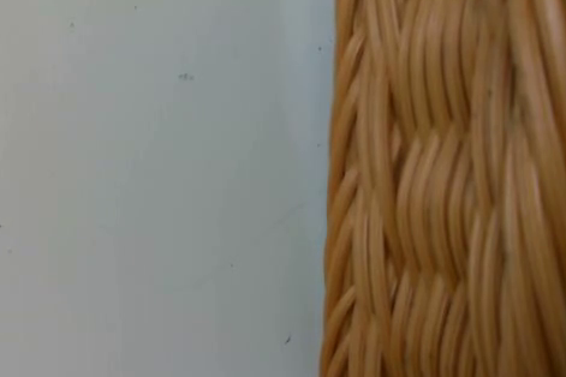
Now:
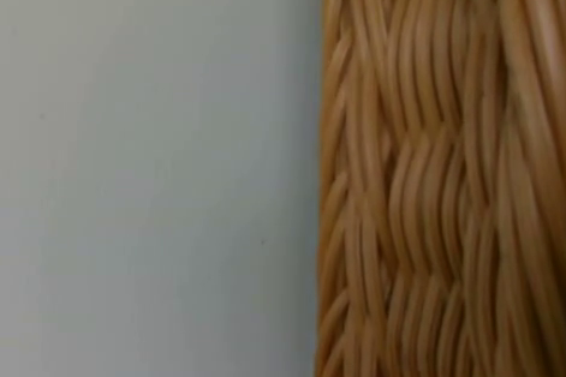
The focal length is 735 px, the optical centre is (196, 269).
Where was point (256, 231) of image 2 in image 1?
[236, 252]
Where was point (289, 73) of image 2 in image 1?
[256, 131]
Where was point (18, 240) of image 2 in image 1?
[49, 258]
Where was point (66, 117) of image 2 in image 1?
[83, 168]
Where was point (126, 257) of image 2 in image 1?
[131, 271]
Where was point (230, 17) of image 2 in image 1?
[206, 91]
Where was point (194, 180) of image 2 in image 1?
[182, 213]
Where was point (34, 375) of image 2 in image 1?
[63, 358]
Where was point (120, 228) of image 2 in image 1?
[126, 249]
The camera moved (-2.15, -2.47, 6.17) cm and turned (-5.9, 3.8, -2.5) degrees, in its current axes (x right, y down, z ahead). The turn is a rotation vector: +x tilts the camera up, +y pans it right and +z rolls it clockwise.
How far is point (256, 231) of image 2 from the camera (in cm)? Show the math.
In image 1: (236, 252)
Lens distortion: small
Without the rotation = (236, 252) rotated by (5.9, -3.8, 2.5) degrees = (190, 177)
Disparity in x = 190 - 256 = -66 px
Pixels from centre = 190 - 196 = -6 px
Depth = (focal length × move right - pixels from centre × move ahead) / disparity = (735 × (-2.15) - (-6) × 6.17) / (-66) = (-1580.25 - (-37.02)) / (-66) = -1543.23 / (-66) = 23.4 cm
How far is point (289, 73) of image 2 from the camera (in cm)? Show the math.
In image 1: (256, 131)
Lens distortion: small
Without the rotation = (256, 131) rotated by (5.9, -3.8, 2.5) degrees = (216, 53)
Disparity in x = 216 - 289 = -73 px
Pixels from centre = 216 - 196 = 20 px
Depth = (focal length × move right - pixels from centre × move ahead) / disparity = (735 × (-2.15) - 20 × 6.17) / (-73) = (-1580.25 - 123.4) / (-73) = -1703.65 / (-73) = 23.3 cm
